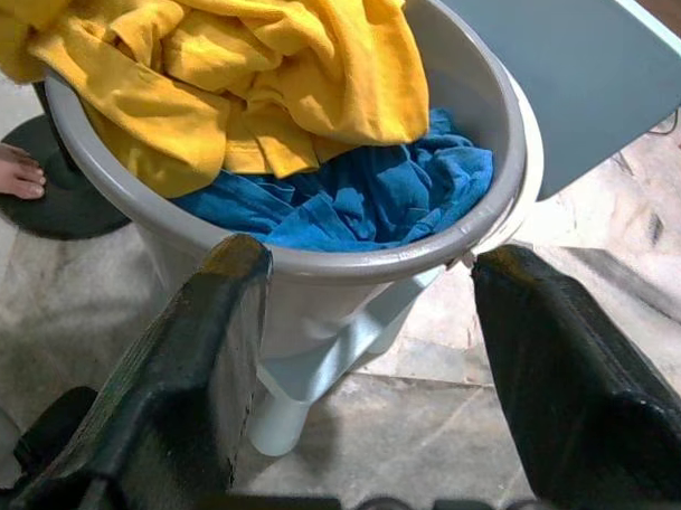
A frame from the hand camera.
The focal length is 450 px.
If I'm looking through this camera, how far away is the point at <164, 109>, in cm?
That's 25.4 cm.
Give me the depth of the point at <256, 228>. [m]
About 0.296 m.
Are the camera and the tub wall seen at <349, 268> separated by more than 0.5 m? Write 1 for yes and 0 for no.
0
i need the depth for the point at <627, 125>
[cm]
About 38.5 cm from the camera.
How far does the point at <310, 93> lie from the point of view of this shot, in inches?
11.2 in, roughly.
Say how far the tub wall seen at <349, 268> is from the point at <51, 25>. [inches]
Best guess: 8.1 in.
